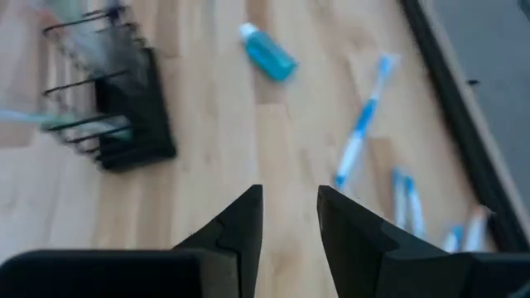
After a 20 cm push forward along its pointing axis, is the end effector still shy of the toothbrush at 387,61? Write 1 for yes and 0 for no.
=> 1
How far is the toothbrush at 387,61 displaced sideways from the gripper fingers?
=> 15.0 cm right
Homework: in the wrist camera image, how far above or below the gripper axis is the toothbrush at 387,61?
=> 4.2 cm up
